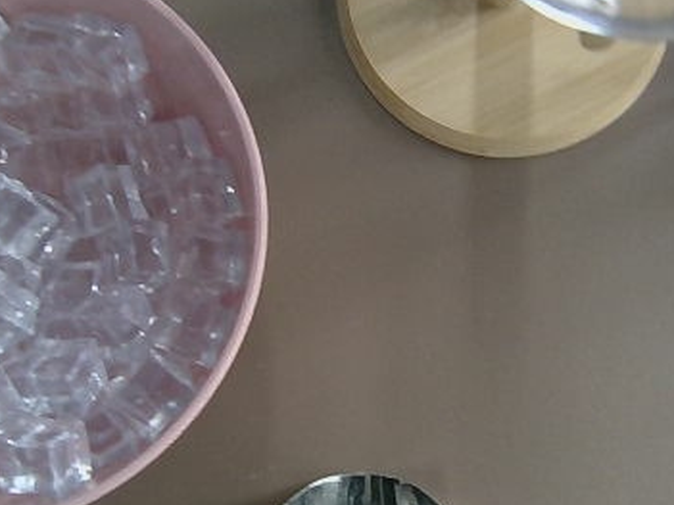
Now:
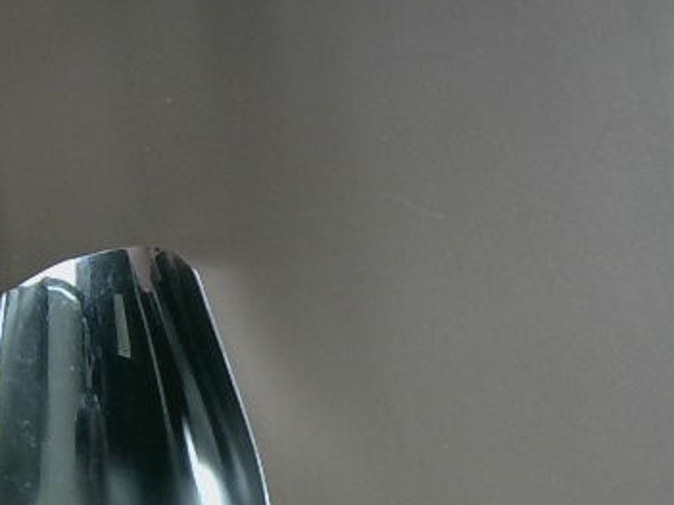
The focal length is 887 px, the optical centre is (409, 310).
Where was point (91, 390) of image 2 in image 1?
out of view
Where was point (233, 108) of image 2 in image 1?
[488, 378]
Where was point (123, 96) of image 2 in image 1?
[403, 353]
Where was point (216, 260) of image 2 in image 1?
[449, 498]
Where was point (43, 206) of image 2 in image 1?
[320, 429]
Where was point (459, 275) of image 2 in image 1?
out of view
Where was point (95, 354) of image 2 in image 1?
out of view
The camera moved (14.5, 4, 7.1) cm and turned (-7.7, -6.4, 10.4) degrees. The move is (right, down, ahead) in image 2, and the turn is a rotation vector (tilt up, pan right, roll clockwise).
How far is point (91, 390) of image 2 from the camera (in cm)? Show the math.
Match in image 1: out of view, so can't triangulate
Estimated depth ≈ 31.5 cm
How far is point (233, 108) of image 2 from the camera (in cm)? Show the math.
Match in image 1: (488, 378)
Lens distortion: small
Corrected for the turn = (488, 378) rotated by (7.7, 6.4, -10.4) degrees = (589, 235)
Parallax in x = 589 − 233 = 356 px
Pixels from centre = 589 − 409 = 180 px
Depth = (focal length × move right − pixels from centre × move ahead) ÷ parallax = (887 × 14.5 − 180 × 7.1) ÷ 356 = (12861.5 − 1278) ÷ 356 = 11583.5 ÷ 356 = 32.5 cm
